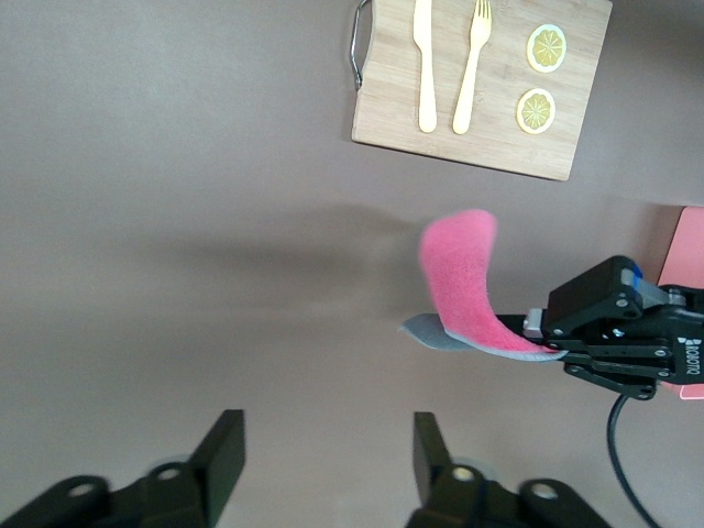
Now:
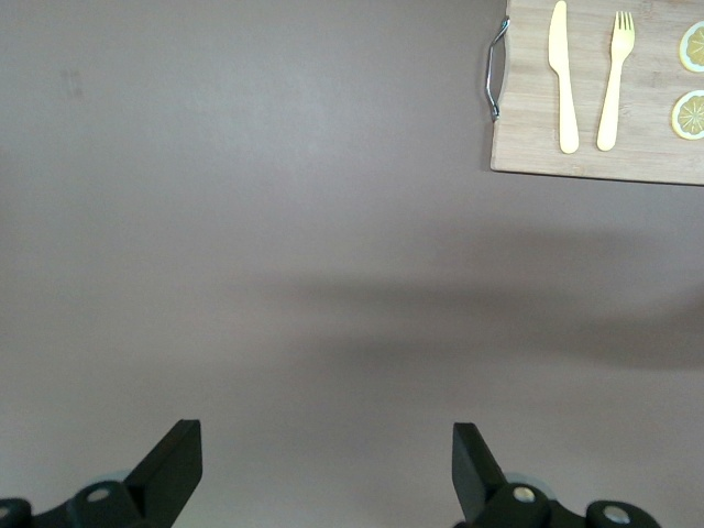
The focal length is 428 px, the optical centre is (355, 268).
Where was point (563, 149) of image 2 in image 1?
[422, 127]
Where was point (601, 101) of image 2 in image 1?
[458, 85]
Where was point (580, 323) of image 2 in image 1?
[427, 298]
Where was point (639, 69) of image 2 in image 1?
[493, 60]
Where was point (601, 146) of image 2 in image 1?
[456, 129]
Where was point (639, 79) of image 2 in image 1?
[493, 69]
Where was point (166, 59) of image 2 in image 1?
out of view
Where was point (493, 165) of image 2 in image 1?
[354, 136]
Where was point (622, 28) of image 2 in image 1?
[481, 15]
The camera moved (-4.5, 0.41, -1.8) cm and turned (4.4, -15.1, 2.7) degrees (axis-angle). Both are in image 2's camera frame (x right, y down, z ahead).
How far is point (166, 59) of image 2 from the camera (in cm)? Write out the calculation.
Same point in image 1: out of view, so can't triangulate
Depth by eye ~ 50.5 cm
